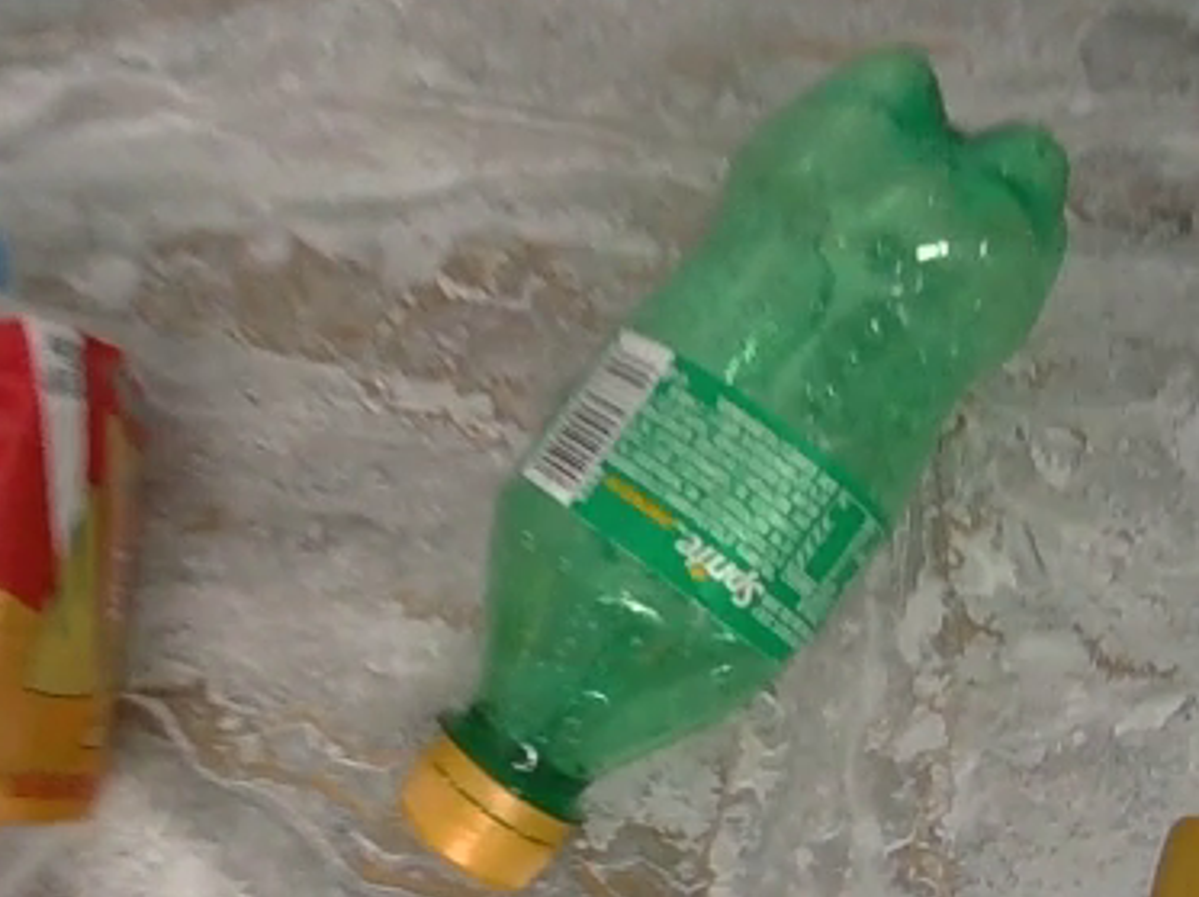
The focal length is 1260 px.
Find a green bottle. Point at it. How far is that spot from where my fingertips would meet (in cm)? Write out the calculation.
Where the fingertips would meet: at (536, 891), depth ~ 9.3 cm
Green bottle: at (734, 454), depth ~ 19.9 cm
Ahead = object depth - fingertip depth = 19.9 - 9.3 = 10.6 cm
Right of the fingertips ~ 3.3 cm
Down from the fingertips ~ -2.9 cm
Distance = sqrt(ahead**2 + right**2 + down**2) = sqrt(10.6**2 + 3.3**2 + (-2.9)**2) = 11.5 cm
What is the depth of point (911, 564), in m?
0.25
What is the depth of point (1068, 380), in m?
0.26
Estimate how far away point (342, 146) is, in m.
0.29
